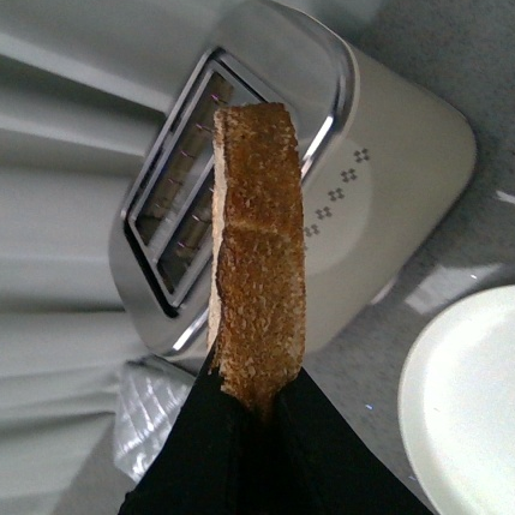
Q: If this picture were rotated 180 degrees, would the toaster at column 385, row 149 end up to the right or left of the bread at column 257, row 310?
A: left
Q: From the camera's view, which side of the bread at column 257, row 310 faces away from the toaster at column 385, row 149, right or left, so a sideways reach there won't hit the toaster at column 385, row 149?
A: left
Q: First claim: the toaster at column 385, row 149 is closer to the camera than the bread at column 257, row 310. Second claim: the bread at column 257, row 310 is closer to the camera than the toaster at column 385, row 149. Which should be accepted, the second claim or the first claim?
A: the second claim
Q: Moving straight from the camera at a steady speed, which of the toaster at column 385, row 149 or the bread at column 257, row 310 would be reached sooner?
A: the bread
